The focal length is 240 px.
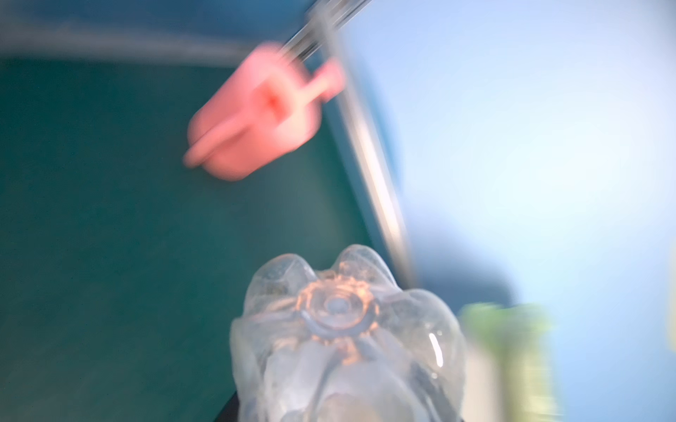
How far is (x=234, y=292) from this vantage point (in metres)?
0.30

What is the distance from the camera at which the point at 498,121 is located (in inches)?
14.75

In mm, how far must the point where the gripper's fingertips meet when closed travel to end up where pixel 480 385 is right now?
331

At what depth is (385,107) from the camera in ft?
1.50

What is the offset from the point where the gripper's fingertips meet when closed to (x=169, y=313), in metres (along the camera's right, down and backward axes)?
(-0.173, 0.032, -0.154)

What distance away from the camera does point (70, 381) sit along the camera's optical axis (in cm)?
19.1

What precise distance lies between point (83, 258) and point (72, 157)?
0.09 m

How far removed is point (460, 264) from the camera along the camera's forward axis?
0.53m

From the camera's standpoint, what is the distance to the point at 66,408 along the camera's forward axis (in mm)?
188

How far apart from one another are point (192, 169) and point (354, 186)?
341 millimetres

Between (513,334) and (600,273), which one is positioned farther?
(600,273)

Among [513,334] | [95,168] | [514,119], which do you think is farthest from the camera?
[514,119]

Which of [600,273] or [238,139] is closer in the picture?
[238,139]

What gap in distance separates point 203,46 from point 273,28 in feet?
0.41

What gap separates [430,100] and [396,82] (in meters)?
0.07

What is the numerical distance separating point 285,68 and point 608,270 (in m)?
0.57

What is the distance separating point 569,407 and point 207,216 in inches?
33.19

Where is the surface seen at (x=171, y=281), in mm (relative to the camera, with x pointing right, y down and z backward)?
(-175, 53, -254)

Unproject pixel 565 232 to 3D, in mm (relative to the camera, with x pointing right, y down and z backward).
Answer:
(391, 5, -396)

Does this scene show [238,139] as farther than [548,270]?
No

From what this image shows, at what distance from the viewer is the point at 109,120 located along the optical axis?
230 mm

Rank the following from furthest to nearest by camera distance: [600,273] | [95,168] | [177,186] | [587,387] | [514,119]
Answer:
[587,387], [600,273], [514,119], [177,186], [95,168]

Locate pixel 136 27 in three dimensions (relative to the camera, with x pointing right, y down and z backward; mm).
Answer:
(-210, -201, -251)

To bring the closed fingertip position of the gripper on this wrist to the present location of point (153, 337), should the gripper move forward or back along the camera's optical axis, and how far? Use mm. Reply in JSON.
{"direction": "forward", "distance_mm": 142}

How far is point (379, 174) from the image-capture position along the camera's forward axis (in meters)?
0.49

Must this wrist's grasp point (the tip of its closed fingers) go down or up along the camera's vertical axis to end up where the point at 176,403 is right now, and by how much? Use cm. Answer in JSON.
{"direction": "down", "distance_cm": 11.9}

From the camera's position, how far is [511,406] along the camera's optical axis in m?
0.29
